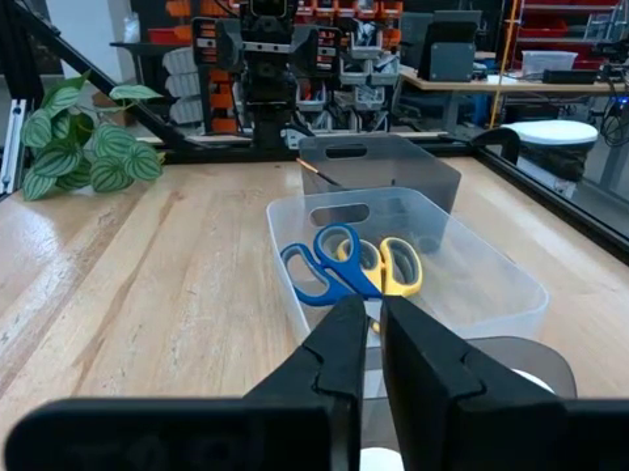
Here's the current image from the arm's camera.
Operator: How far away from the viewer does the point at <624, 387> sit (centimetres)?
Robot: 27.4 centimetres
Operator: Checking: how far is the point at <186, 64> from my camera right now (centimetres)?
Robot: 268.1 centimetres
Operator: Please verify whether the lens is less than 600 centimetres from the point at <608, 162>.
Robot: yes
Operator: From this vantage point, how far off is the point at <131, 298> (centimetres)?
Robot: 37.5 centimetres
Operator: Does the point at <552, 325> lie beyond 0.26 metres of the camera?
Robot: yes
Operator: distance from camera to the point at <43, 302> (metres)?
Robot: 0.371 metres
